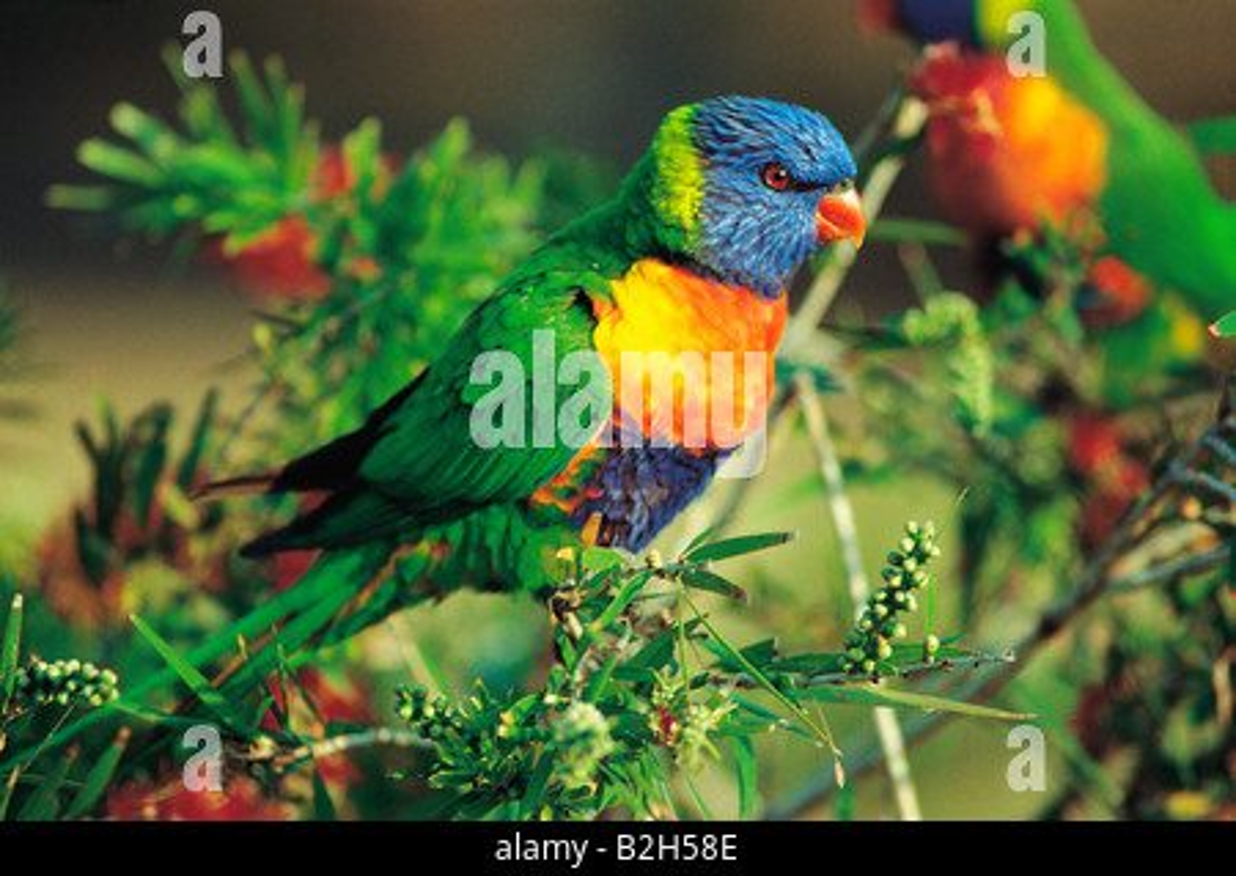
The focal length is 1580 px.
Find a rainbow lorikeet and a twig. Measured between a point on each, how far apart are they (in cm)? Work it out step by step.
Rainbow lorikeet: at (542, 355), depth ≈ 42.3 cm
Twig: at (855, 589), depth ≈ 46.2 cm
Offset across the image ≈ 11.1 cm
Depth offset = 46.2 - 42.3 = 3.9 cm
Total distance = √(offset across the image² + depth offset²) = √(11.1² + 3.9²) = 11.8 cm
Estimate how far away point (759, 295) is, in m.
0.448
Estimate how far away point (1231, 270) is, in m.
0.526
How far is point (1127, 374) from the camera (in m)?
0.575
